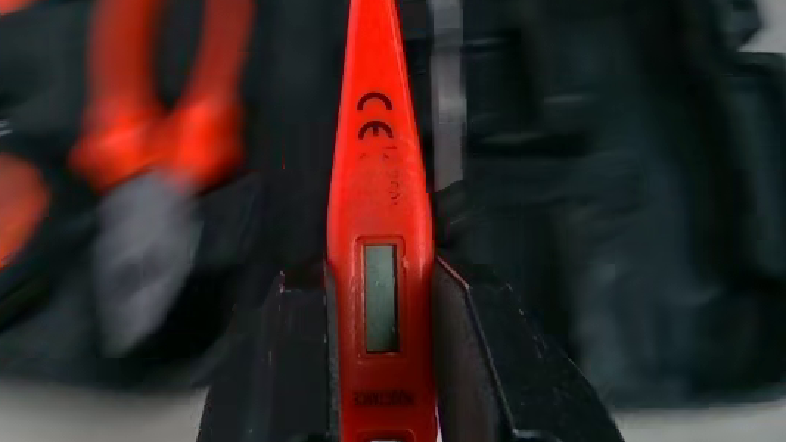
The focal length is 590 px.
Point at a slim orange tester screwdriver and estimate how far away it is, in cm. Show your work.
Location: (375, 181)
Endpoints: (328, 245), (432, 241)
Size in pixels = √((432 − 328)² + (245 − 241)²) = 104 px
Physical size ≈ 1.6 cm
Distance from the camera = focal length × physical size ÷ size in pixels = 590 × 1.6 ÷ 104 = 9.1 cm
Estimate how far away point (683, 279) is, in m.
0.167
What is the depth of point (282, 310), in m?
0.077
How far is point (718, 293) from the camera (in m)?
0.163
